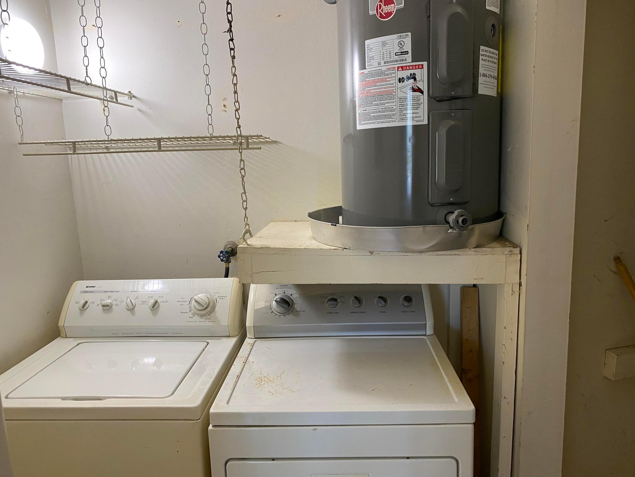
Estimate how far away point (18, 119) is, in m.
1.634
